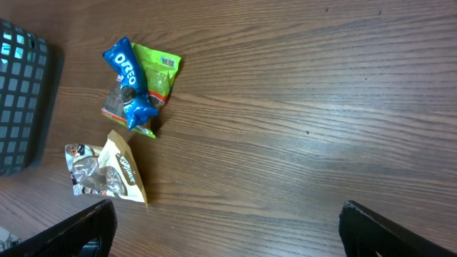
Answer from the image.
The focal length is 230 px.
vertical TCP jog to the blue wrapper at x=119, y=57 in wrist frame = up: 0.014 metres
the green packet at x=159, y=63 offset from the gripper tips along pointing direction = 0.383 metres
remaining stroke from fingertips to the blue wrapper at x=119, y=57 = 0.351 metres
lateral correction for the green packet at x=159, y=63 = left: 0.131 metres
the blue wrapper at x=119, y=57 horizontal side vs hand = left
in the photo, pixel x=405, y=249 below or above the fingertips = below
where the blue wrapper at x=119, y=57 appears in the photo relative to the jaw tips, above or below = above
